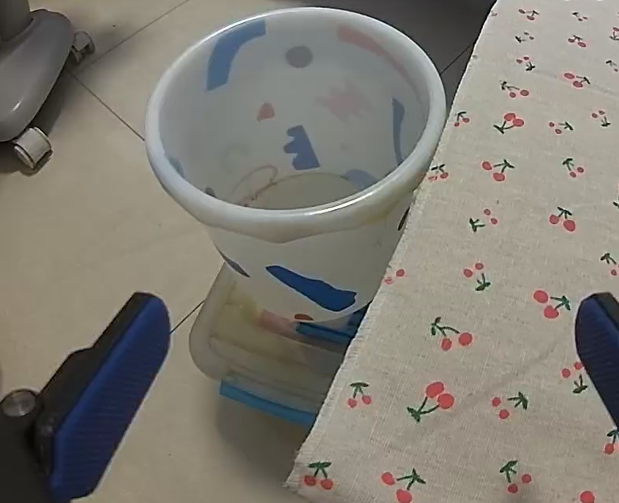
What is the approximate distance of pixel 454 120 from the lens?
0.818 ft

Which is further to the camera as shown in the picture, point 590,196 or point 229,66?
point 229,66

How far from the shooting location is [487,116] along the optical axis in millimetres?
248

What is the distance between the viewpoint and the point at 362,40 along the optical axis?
1.060ft

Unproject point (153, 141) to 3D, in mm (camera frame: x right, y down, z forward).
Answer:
(-93, -61, 270)

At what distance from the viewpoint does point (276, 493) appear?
1.464 ft

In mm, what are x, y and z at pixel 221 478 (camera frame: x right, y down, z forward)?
(-95, 235, 459)

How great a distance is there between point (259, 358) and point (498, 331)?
9.69 inches

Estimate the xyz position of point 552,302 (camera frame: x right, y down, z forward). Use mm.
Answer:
(102, 25, 190)

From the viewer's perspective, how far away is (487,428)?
0.167 m

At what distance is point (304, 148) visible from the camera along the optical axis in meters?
0.441

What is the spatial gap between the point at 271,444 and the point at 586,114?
412 mm

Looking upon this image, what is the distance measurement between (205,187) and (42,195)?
465 millimetres

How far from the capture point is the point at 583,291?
189 millimetres

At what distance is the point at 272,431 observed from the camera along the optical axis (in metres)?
0.480

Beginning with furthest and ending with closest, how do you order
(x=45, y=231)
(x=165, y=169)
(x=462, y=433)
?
(x=45, y=231) → (x=165, y=169) → (x=462, y=433)

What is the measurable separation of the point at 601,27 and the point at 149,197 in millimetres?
586

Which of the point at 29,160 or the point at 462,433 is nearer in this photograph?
the point at 462,433

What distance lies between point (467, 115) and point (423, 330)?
128 millimetres

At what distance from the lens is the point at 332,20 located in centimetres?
32.3

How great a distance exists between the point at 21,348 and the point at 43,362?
0.145 ft

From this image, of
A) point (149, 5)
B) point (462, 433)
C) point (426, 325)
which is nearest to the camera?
point (462, 433)
